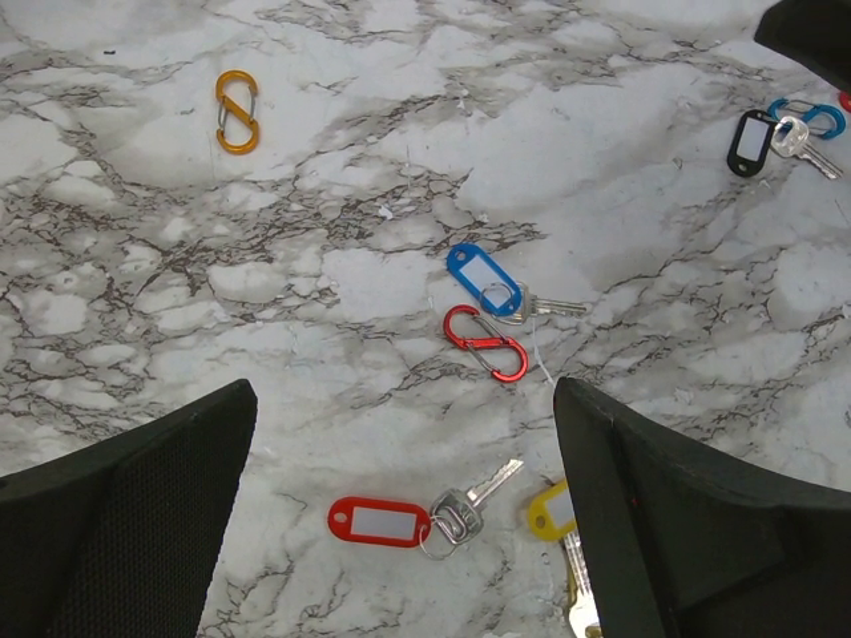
Treated as a south-up map, would the blue tag located at (471, 266) lie to the north of the red-tagged key located at (359, 519)? no
In a mirror-image copy of this picture, where would the blue clip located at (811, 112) be relative to the blue tag located at (471, 266): left or right? left
To bring the blue clip into the middle of the view after focusing on the red-tagged key located at (359, 519), should I tell the operator to pan right or left? right
Sweeping upward from the bottom border of the picture, would the blue clip be reached after the red-tagged key located at (359, 519)? yes
